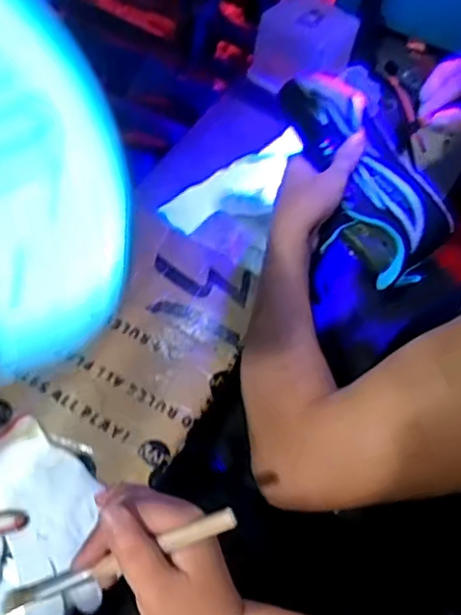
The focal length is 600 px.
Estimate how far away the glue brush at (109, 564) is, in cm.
35.7
